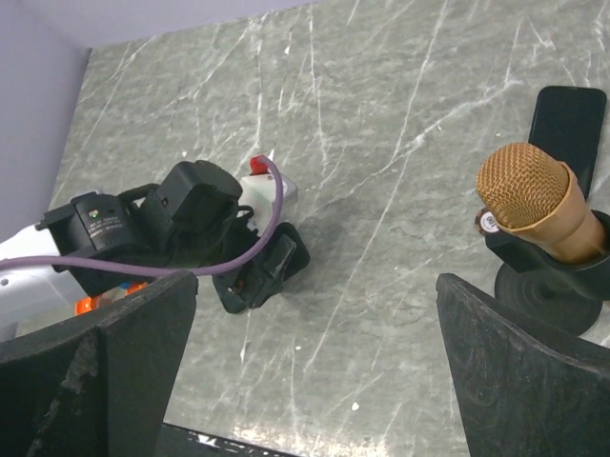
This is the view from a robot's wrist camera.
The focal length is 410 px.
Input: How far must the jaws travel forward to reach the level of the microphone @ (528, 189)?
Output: 0.073m
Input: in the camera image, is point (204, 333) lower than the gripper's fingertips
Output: yes
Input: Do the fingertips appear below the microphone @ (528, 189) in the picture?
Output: yes
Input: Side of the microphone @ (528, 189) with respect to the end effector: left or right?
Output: right
